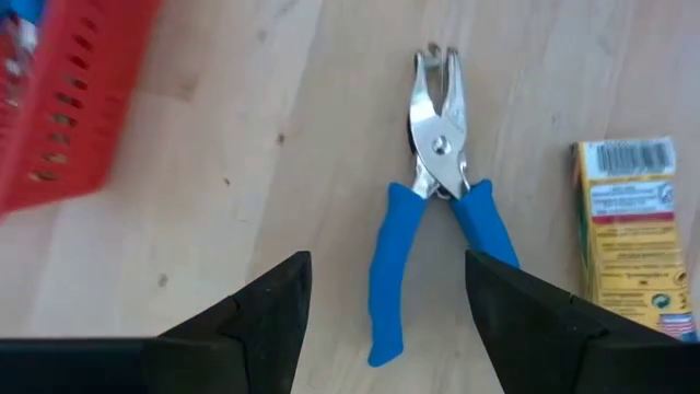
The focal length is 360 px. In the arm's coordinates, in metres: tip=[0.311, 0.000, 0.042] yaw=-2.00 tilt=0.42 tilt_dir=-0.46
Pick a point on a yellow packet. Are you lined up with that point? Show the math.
Yellow packet: pixel (636, 277)
Spot straight below the gripper: (375, 254)
Offset right in the picture ≈ 0.101 m
Offset up in the picture ≈ -0.009 m
Picture right, in the arm's axes = (cos(yaw), sin(yaw)) = (cos(-2.00), sin(-2.00)) = (-0.416, -0.909)
Picture up, in the arm's axes = (-sin(yaw), cos(yaw)) = (0.909, -0.416)
Move = offset right * picture right + offset up * picture up = 0.101 * (-0.416, -0.909) + (-0.009) * (0.909, -0.416) = (-0.050, -0.088) m
Goal = tip + move = (0.311, 0.000) + (-0.050, -0.088) = (0.261, -0.088) m
Length of the move = sqrt((-0.050)^2 + (-0.088)^2) = 0.101 m
Lined up (within 0.02 m)? 0.101 >= 0.02, so no
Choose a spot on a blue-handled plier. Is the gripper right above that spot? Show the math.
Blue-handled plier: pixel (435, 127)
Spot straight below the gripper: (375, 254)
Offset right in the picture ≈ 0.025 m
Offset up in the picture ≈ 0.053 m
Picture right, in the arm's axes = (cos(yaw), sin(yaw)) = (cos(-2.00), sin(-2.00)) = (-0.416, -0.909)
Picture up, in the arm's axes = (-sin(yaw), cos(yaw)) = (0.909, -0.416)
Move = offset right * picture right + offset up * picture up = 0.025 * (-0.416, -0.909) + 0.053 * (0.909, -0.416) = (0.038, -0.045) m
Goal = tip + move = (0.311, 0.000) + (0.038, -0.045) = (0.349, -0.045) m
Length of the move = sqrt(0.038^2 + (-0.045)^2) = 0.059 m
Lined up (within 0.02 m)? 0.059 >= 0.02, so no
